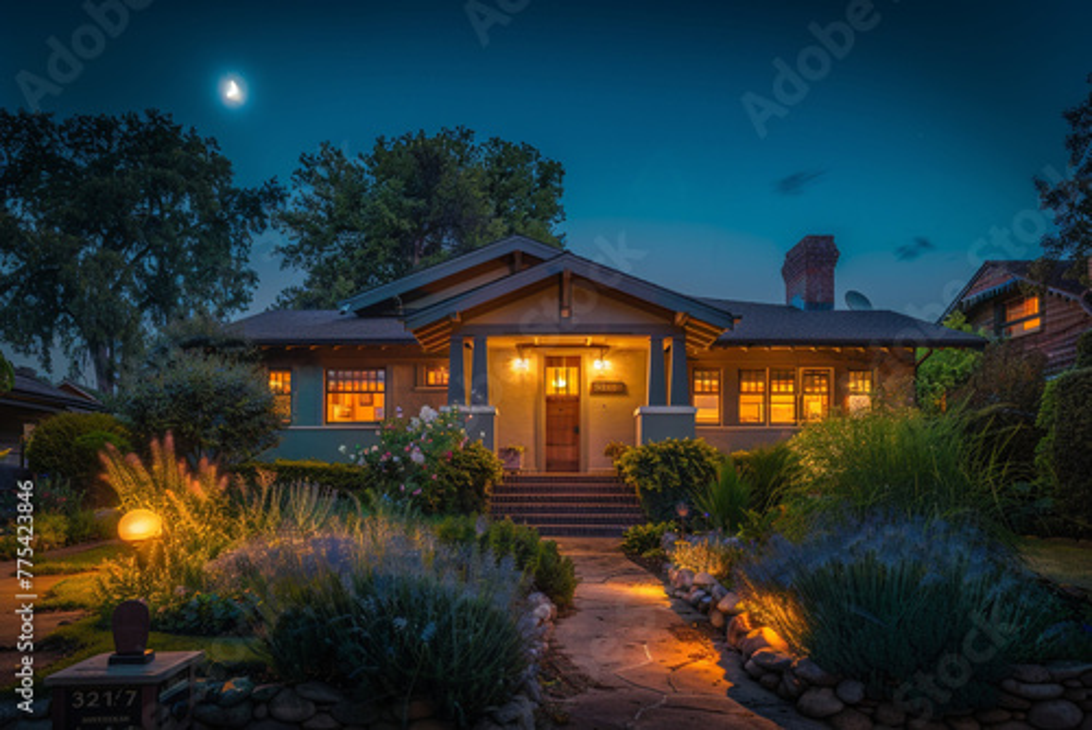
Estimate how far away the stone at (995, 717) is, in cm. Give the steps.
Opposite edges: (978, 722), (1009, 711)
Physical size ≈ 20.1 cm
Size in pixels = √((1009 - 978)² + (722 - 711)²) = 33 px
Focal length ≈ 710 px
Depth = focal length × physical size / size in pixels = 710 × 20.1 / 33 = 432.5 cm
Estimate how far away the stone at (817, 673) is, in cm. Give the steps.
Opposite edges: (797, 660), (832, 685)
Physical size ≈ 27.6 cm
Size in pixels = √((832 - 797)² + (685 - 660)²) = 43 px
Depth = focal length × physical size / size in pixels = 710 × 27.6 / 43 = 455.7 cm
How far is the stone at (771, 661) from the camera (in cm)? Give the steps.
Opposite edges: (751, 655), (790, 665)
Physical size ≈ 27.9 cm
Size in pixels = √((790 - 751)² + (665 - 655)²) = 40 px
Depth = focal length × physical size / size in pixels = 710 × 27.9 / 40 = 495.2 cm
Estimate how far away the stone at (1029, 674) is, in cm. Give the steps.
Opposite edges: (1012, 674), (1051, 675)
Physical size ≈ 24.0 cm
Size in pixels = √((1051 - 1012)² + (675 - 674)²) = 39 px
Depth = focal length × physical size / size in pixels = 710 × 24.0 / 39 = 436.9 cm
